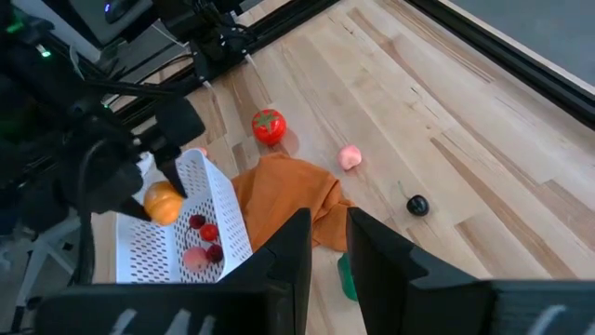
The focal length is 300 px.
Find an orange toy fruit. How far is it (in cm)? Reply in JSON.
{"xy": [164, 200], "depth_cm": 34.4}
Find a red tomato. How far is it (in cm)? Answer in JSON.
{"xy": [270, 125], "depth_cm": 46.4}
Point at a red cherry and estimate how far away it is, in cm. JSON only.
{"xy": [216, 260], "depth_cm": 41.0}
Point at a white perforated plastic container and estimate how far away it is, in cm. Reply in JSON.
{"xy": [150, 243], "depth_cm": 42.9}
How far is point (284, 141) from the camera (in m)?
0.491
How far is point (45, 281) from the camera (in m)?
1.709
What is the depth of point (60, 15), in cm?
258.7
